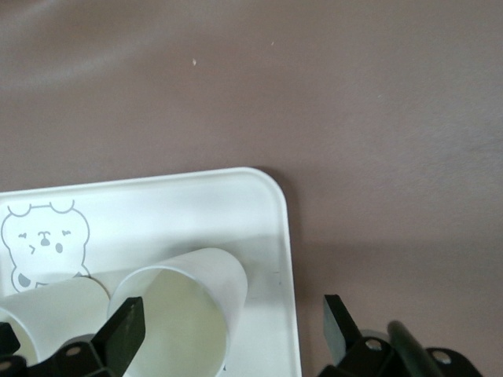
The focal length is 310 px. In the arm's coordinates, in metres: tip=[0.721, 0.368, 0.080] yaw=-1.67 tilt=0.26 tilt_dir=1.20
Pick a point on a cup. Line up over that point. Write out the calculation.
Cup: at (192, 292)
Going straight down, the gripper lands at: (263, 260)
Offset right in the image ≈ -0.047 m
Offset up in the image ≈ -0.019 m
Image right, in the arm's axes = (cos(yaw), sin(yaw)) = (cos(-1.67), sin(-1.67)) = (-0.099, -0.995)
Image up, in the arm's axes = (-sin(yaw), cos(yaw)) = (0.995, -0.099)
Move = offset right × image right + offset up × image up = -0.047 × (-0.099, -0.995) + (-0.019) × (0.995, -0.099) = (-0.014, 0.049) m
Goal = tip + move = (0.721, 0.368) + (-0.014, 0.049) = (0.707, 0.417) m
Length of the move = √((-0.014)² + 0.049²) = 0.051 m
Already lined up (within 0.02 m)? 0.051 ≥ 0.02, so no
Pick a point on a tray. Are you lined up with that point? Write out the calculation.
Tray: at (105, 229)
Going straight down, the gripper lands at: (263, 260)
Offset right in the image ≈ -0.146 m
Offset up in the image ≈ 0.020 m
Image right, in the arm's axes = (cos(yaw), sin(yaw)) = (cos(-1.67), sin(-1.67)) = (-0.099, -0.995)
Image up, in the arm's axes = (-sin(yaw), cos(yaw)) = (0.995, -0.099)
Move = offset right × image right + offset up × image up = -0.146 × (-0.099, -0.995) + 0.020 × (0.995, -0.099) = (0.034, 0.143) m
Goal = tip + move = (0.721, 0.368) + (0.034, 0.143) = (0.755, 0.511) m
Length of the move = √(0.034² + 0.143²) = 0.147 m
Lined up (within 0.02 m)? 0.147 ≥ 0.02, so no
